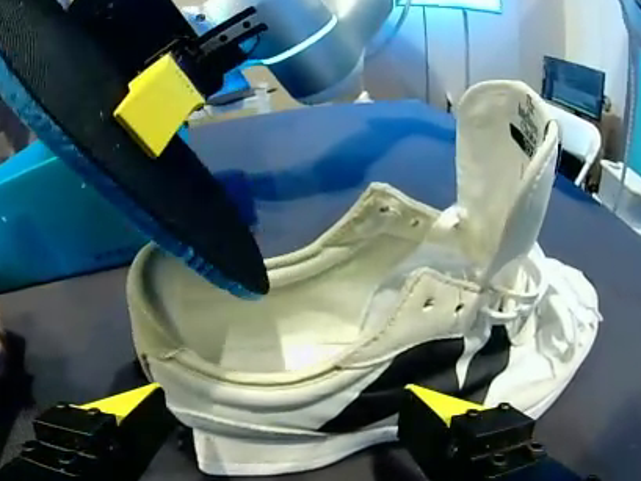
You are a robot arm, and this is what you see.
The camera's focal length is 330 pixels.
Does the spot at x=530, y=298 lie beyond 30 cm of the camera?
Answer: no
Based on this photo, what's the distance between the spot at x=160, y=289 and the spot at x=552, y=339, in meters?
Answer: about 0.193 m
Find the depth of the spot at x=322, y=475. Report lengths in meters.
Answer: about 0.145 m
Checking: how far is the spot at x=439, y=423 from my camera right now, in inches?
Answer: about 3.1 in
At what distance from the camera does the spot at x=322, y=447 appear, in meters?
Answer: about 0.139 m
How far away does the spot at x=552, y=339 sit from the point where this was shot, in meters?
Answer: about 0.142 m
